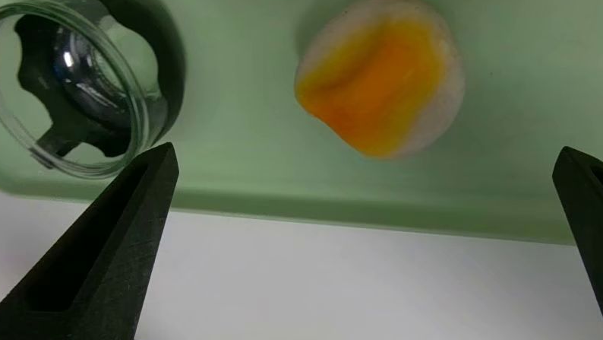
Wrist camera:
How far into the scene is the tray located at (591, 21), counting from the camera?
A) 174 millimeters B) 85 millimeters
A) 174 millimeters
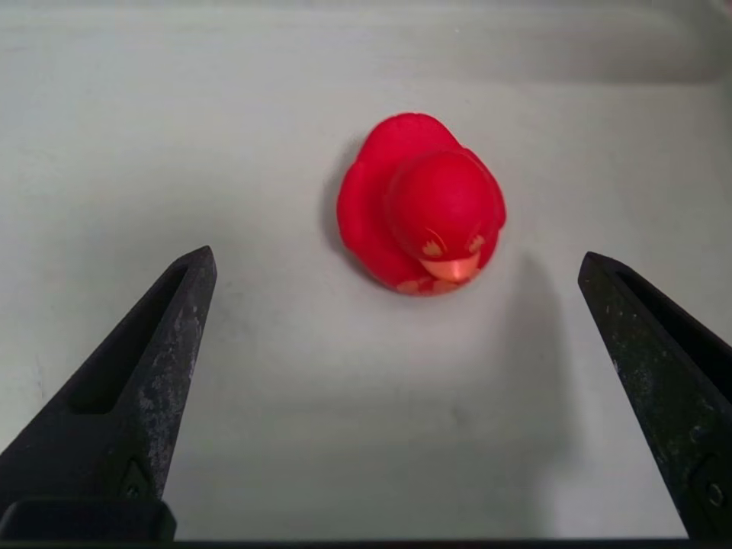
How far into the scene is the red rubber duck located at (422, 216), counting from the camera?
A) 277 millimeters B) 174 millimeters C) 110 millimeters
C) 110 millimeters
